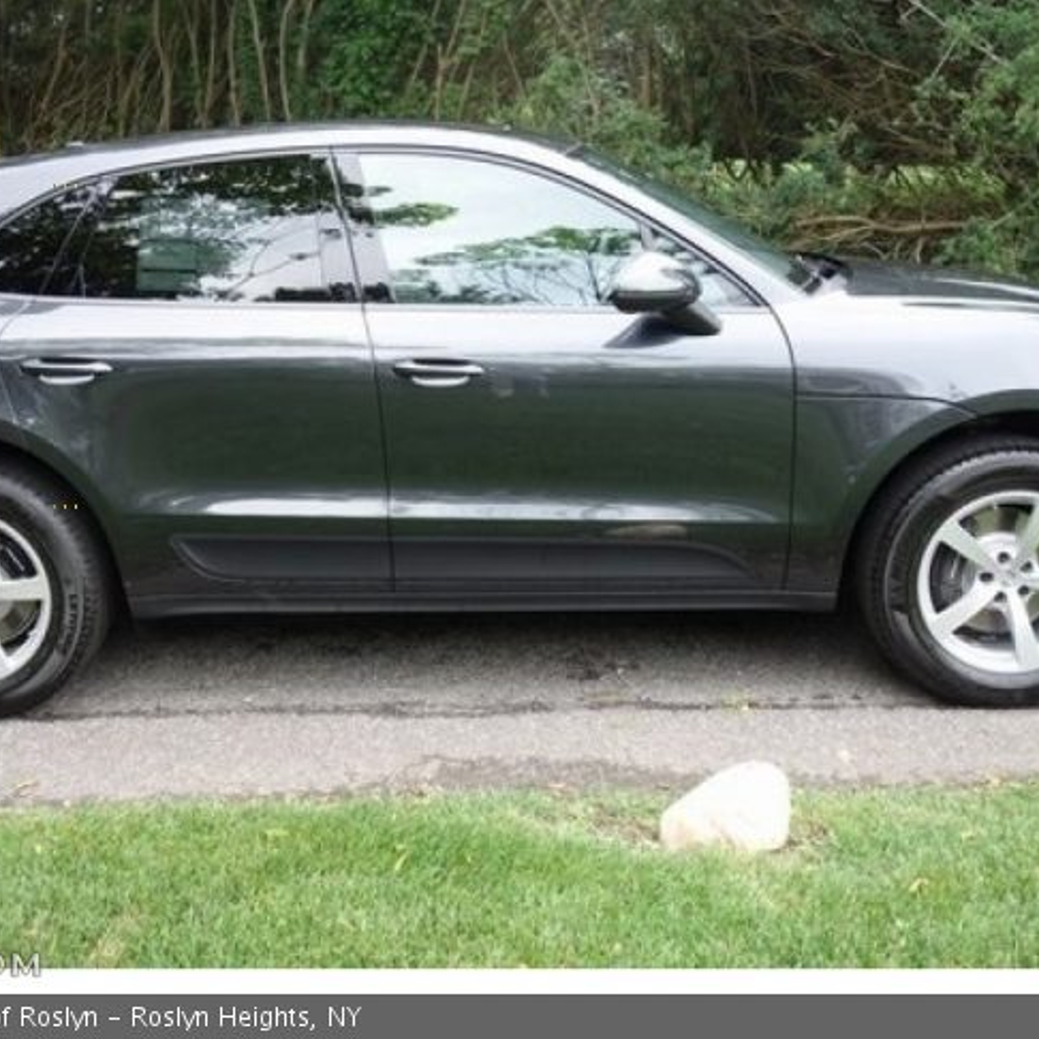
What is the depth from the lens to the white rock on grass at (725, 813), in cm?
315.4
